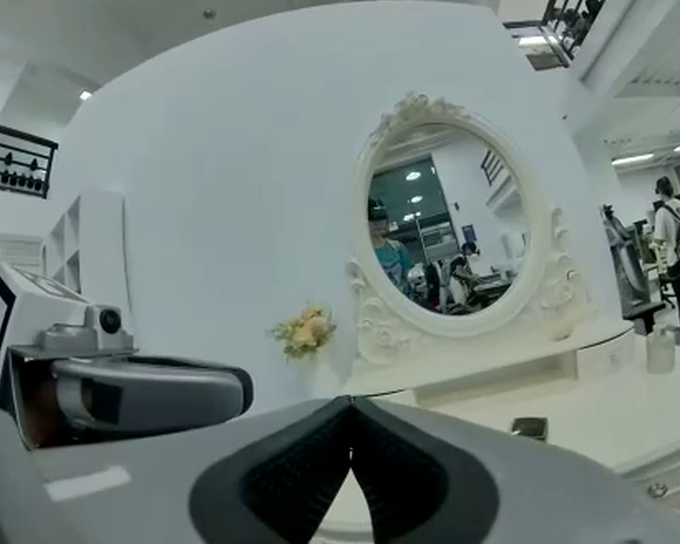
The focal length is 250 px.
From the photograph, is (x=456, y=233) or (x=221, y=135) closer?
(x=456, y=233)

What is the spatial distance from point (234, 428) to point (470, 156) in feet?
2.66

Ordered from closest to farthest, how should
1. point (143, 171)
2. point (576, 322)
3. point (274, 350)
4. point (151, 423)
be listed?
point (151, 423) → point (576, 322) → point (274, 350) → point (143, 171)

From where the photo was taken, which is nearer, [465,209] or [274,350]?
[465,209]

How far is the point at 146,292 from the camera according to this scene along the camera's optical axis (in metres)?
1.06

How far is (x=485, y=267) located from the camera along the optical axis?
635 millimetres

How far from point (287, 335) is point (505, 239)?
662mm

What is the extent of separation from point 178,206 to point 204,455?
1.21m

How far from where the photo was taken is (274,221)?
82.1 cm

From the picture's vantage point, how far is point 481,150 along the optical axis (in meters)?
0.63

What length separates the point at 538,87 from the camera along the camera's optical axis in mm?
555

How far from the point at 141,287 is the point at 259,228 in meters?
0.78

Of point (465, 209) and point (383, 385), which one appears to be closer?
point (383, 385)

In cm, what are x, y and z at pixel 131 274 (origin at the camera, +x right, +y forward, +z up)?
(-108.8, 110.5, -0.7)

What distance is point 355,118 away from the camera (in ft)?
2.40

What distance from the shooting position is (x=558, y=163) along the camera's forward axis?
54.2 centimetres

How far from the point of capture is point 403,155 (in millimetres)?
696

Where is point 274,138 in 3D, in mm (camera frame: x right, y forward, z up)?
(-238, 834, 481)

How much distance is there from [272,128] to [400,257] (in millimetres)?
657

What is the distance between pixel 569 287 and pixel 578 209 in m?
0.22

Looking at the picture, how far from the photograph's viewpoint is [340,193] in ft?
2.45

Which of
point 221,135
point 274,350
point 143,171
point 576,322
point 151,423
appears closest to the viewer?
point 151,423

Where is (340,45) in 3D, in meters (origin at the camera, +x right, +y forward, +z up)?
(-0.005, 0.757, 0.850)
